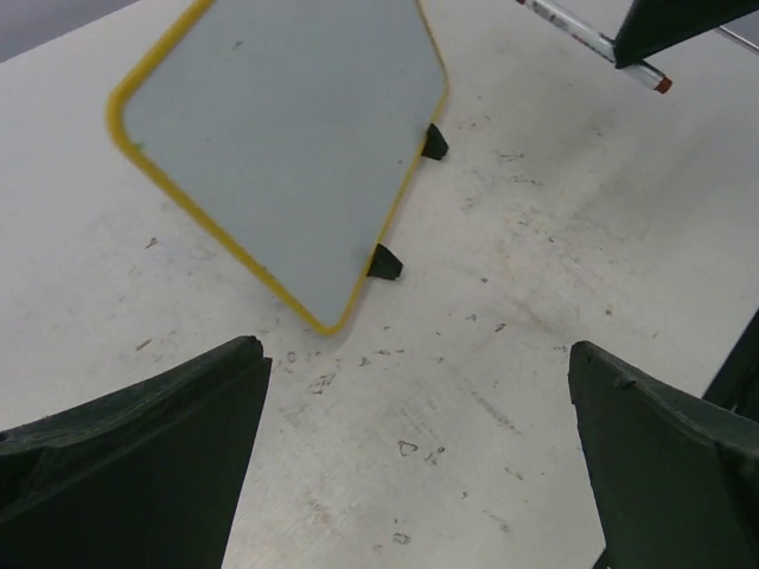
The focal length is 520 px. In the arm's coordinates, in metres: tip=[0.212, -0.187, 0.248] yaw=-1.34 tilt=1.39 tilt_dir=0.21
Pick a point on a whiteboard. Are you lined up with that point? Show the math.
Whiteboard: at (273, 109)
Where the gripper would land if lowered vertically: (392, 479)
Error right in the picture ≈ -0.085 m
Error up in the picture ≈ 0.188 m
Picture right, in the arm's axes = (cos(yaw), sin(yaw)) = (cos(-1.34), sin(-1.34)) = (0.229, -0.973)
Picture up, in the arm's axes = (-sin(yaw), cos(yaw)) = (0.973, 0.229)
Move = error right · picture right + error up · picture up = -0.085 · (0.229, -0.973) + 0.188 · (0.973, 0.229) = (0.163, 0.126) m
New position = tip + move = (0.212, -0.187) + (0.163, 0.126) = (0.375, -0.061) m
Distance to move = √(0.163² + 0.126²) = 0.206 m
Lined up (within 0.02 m)? 0.206 ≥ 0.02, so no
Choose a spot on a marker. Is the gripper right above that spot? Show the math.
Marker: at (573, 30)
Where the gripper would land if lowered vertically: (392, 479)
Error right in the picture ≈ 0.090 m
Error up in the picture ≈ 0.223 m
Picture right, in the arm's axes = (cos(yaw), sin(yaw)) = (cos(-1.34), sin(-1.34)) = (0.229, -0.973)
Picture up, in the arm's axes = (-sin(yaw), cos(yaw)) = (0.973, 0.229)
Move = error right · picture right + error up · picture up = 0.090 · (0.229, -0.973) + 0.223 · (0.973, 0.229) = (0.238, -0.037) m
New position = tip + move = (0.212, -0.187) + (0.238, -0.037) = (0.450, -0.224) m
Distance to move = √(0.238² + (-0.037)²) = 0.241 m
Lined up (within 0.02 m)? 0.241 ≥ 0.02, so no
